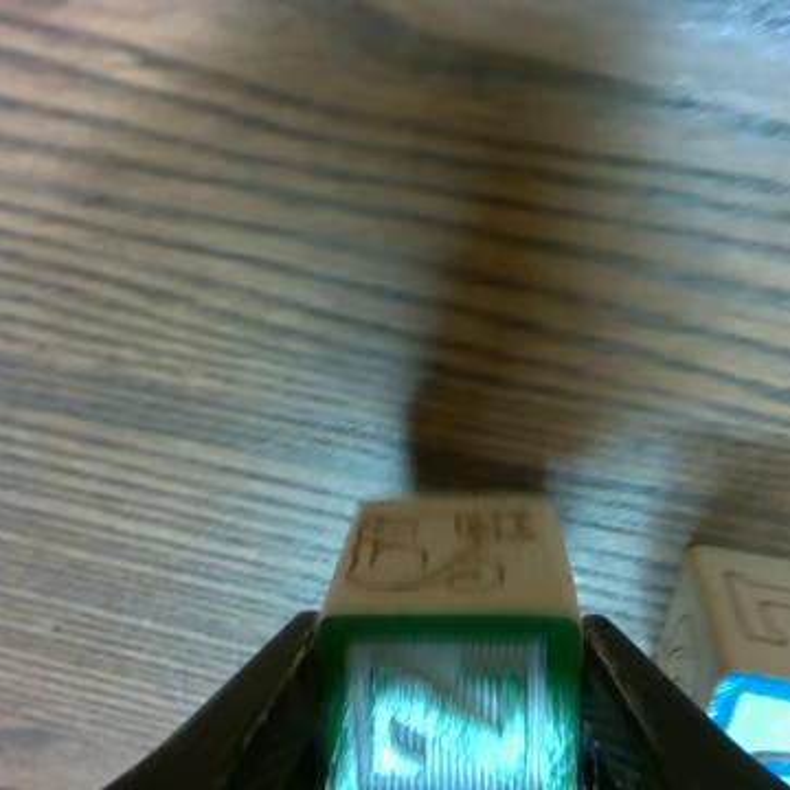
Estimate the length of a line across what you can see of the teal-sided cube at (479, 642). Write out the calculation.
Real span ≈ 3.1 cm
Opposite edges: (319, 642), (580, 642)
Apparent span = 580 - 319 = 261 px
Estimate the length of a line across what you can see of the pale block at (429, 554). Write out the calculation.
Real span ≈ 3.0 cm
Opposite edges: (346, 553), (565, 557)
Apparent span = √((565 - 346)² + (557 - 553)²) = 219 px
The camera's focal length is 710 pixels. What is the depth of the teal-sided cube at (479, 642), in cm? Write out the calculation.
Depth = focal length · real span / apparent span = 710 · 3.1 / 261 = 8.4 cm
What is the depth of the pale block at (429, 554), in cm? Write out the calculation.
Depth = focal length · real span / apparent span = 710 · 3.0 / 219 = 9.7 cm
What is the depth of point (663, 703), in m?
0.068
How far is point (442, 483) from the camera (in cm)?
12.3
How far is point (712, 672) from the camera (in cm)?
9.7
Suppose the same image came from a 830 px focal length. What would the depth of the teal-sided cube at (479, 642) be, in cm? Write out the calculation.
Depth = focal length · real span / apparent span = 830 · 3.1 / 261 = 9.9 cm
